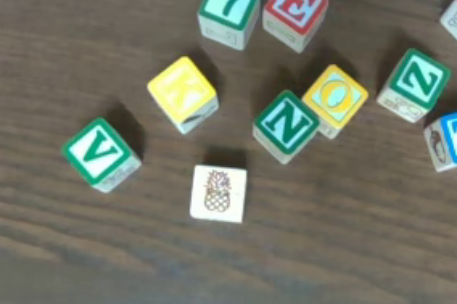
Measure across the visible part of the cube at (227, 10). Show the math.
Real span ≈ 3.3 cm
Edge pixels: (204, 1), (256, 22)
Apparent span = √((256 − 204)² + (22 − 1)²) = 56 px
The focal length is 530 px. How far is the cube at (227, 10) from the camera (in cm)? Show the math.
Distance from the camera = focal length × real span ÷ apparent span = 530 × 3.3 ÷ 56 = 31.2 cm
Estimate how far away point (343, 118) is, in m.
0.311
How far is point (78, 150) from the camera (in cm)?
30.0
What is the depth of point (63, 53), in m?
0.336
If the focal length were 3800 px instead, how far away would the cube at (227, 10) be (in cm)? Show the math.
Distance from the camera = focal length × real span ÷ apparent span = 3800 × 3.3 ÷ 56 = 223.9 cm
